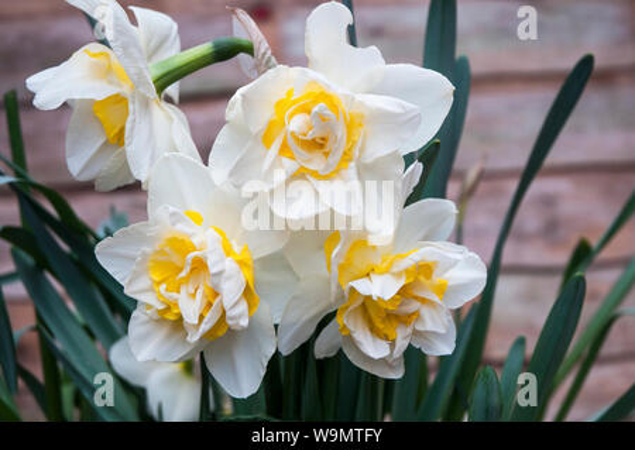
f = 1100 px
How about the flower center at (195, 277), does it exceed 2.2 inches across?
a) Yes
b) No
-> b
In the real world, how wide is the white petal at (414, 93)?
a) 1.1 inches
b) 3.4 inches
c) 1.9 inches
d) 5.9 inches
-> a
Distance of the green leaf at (525, 182) from the lens?
a) 36.5 inches
b) 20.1 inches
-> b
Measure the straight-line distance from the white daffodil flower at (201, 278) to the white petal at (414, 93).
a) 8.0 inches
b) 1.7 inches
c) 17.2 inches
d) 3.7 inches
-> d
